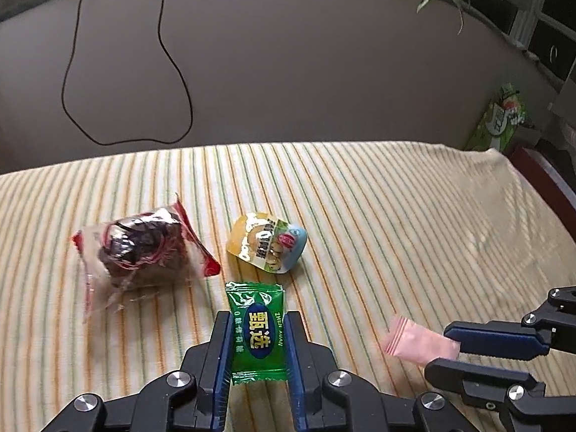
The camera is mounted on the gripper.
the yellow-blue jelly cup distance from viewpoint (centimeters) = 16.5
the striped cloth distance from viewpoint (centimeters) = 21.0
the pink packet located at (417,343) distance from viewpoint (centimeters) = 13.2
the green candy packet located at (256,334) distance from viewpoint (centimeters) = 12.1
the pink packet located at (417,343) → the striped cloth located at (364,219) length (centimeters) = 10.2
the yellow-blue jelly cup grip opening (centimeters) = 4.2
